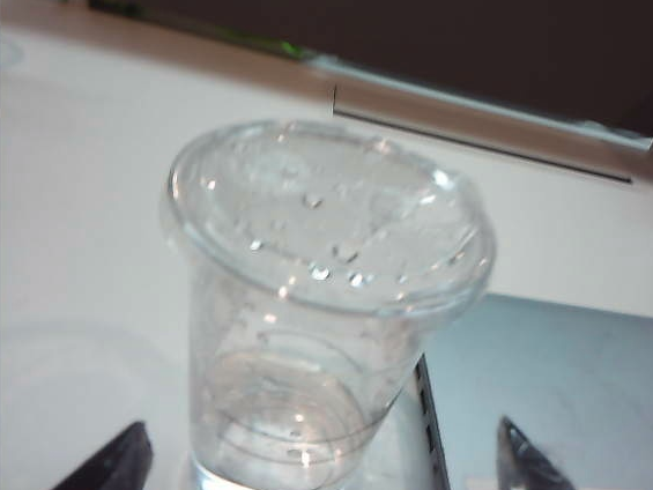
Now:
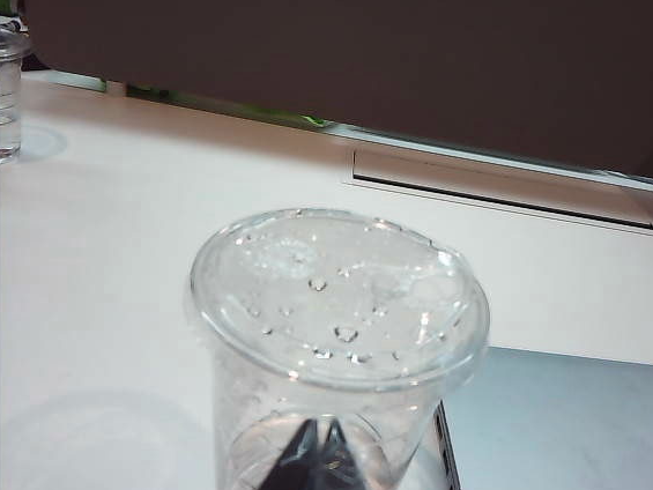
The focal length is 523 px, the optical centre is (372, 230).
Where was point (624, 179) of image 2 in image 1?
[605, 132]
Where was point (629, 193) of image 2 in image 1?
[608, 147]
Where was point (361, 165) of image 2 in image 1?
[341, 102]
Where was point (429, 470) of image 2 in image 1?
[407, 411]
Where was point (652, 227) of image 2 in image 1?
[629, 181]
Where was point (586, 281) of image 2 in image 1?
[565, 231]
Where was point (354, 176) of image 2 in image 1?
[334, 112]
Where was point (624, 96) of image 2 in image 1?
[615, 45]
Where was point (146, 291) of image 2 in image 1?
[111, 218]
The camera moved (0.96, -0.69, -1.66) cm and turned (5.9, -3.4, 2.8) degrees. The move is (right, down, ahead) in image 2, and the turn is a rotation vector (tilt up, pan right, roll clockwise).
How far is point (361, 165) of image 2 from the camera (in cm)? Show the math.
In image 1: (341, 102)
Lens distortion: small
Without the rotation = (341, 102) rotated by (-5.9, 3.4, -2.8) degrees = (368, 159)
Shift in x = 368 - 361 = 7 px, too small to triangulate
Depth by eye ≈ 63.1 cm
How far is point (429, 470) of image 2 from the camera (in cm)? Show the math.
In image 1: (407, 411)
Lens distortion: small
Without the rotation = (407, 411) rotated by (-5.9, 3.4, -2.8) degrees = (451, 472)
Shift in x = 451 - 429 = 22 px
Pixels from centre = 451 - 372 = 79 px
Depth = (focal length * move right - pixels from centre * move ahead) / shift = (523 * 0.96 - 79 * (-1.66)) / 22 = (502.08 - (-131.14)) / 22 = 633.22 / 22 = 28.8 cm
